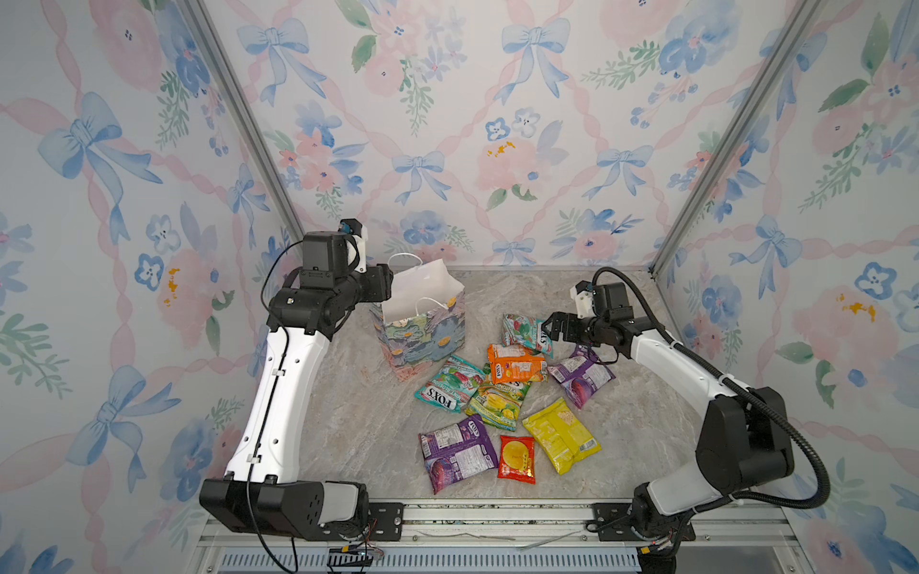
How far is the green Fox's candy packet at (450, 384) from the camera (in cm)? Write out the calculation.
Edges: (435, 406), (466, 362)
True span ≈ 14.1 cm
Apparent span = √((466 - 435)² + (406 - 362)²) = 54 px
Focal length ≈ 360 px
Distance = focal length · true span / apparent span = 360 · 14.1 / 54 = 94.0 cm
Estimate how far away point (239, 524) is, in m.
0.406
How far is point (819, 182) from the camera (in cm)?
69.5
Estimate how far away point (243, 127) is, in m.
0.862
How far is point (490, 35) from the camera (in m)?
0.767
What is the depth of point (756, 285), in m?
0.837
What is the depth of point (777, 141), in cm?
79.7
